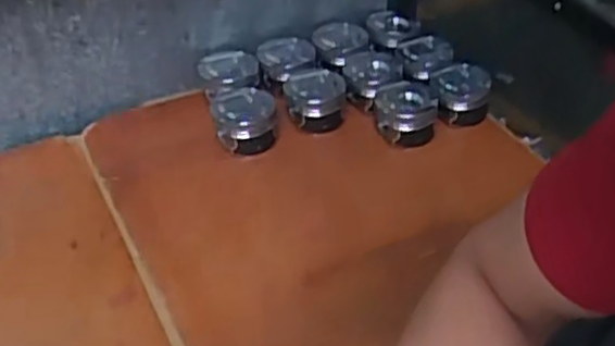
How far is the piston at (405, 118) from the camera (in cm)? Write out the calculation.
Endpoints: (405, 80), (405, 147)
Physical size ≈ 9.0 cm
Size in pixels = 147 - 80 = 67 px
Focal length ≈ 740 px
Distance from the camera = focal length * physical size / size in pixels = 740 * 9.0 / 67 = 99.4 cm
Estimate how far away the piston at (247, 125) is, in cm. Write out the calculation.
Endpoints: (245, 87), (245, 155)
Physical size ≈ 9.1 cm
Size in pixels = 155 - 87 = 68 px
Distance from the camera = focal length * physical size / size in pixels = 740 * 9.1 / 68 = 99.0 cm
